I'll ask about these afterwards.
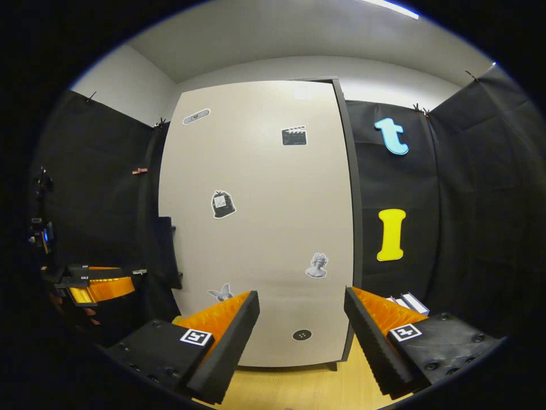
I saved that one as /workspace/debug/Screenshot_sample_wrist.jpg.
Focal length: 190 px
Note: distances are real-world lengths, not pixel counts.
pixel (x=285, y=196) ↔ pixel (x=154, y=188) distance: 0.973m
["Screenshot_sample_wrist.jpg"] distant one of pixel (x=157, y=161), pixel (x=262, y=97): pixel (x=157, y=161)
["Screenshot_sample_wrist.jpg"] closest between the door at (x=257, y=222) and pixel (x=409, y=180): the door at (x=257, y=222)
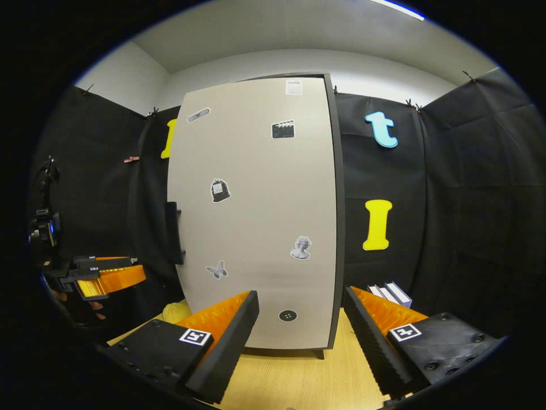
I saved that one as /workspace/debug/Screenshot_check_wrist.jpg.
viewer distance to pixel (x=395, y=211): 0.773m
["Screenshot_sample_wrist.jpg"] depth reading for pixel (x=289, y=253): 0.284m
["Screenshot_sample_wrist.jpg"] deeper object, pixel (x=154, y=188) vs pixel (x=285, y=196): pixel (x=154, y=188)
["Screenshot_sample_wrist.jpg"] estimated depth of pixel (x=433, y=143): 0.691m
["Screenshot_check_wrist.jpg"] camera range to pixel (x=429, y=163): 0.707m
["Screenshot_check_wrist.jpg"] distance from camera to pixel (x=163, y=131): 0.917m
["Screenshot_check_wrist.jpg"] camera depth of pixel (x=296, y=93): 0.317m
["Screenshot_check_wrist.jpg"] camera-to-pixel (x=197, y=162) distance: 0.339m
